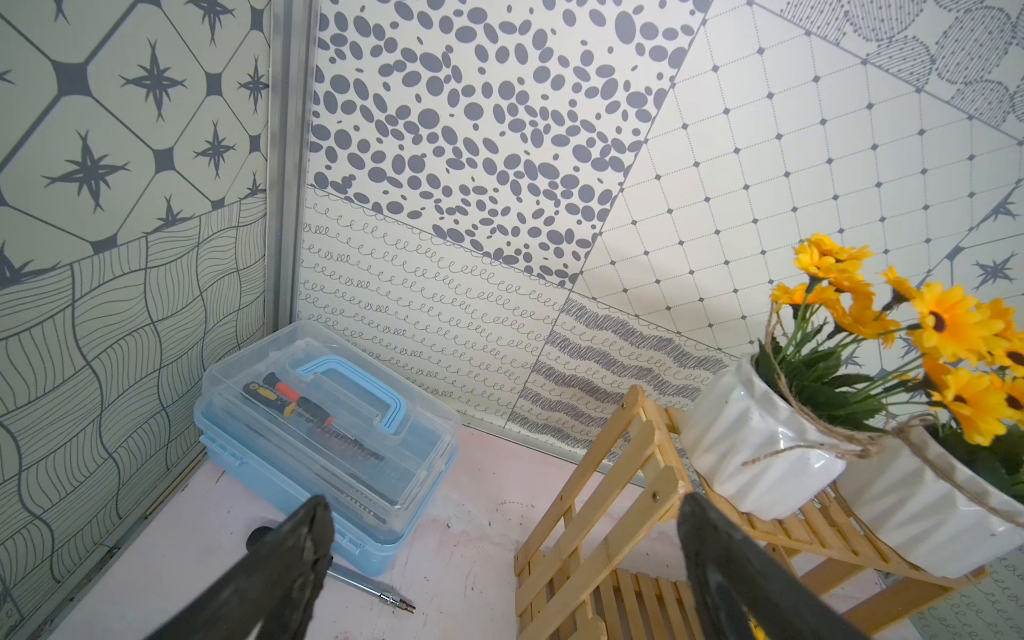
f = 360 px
Work out how long the pale blue toolbox is.
Answer: That's around 10.3 inches.
How far back from the lens is the pale blue toolbox?
Answer: It's 15.6 inches away.
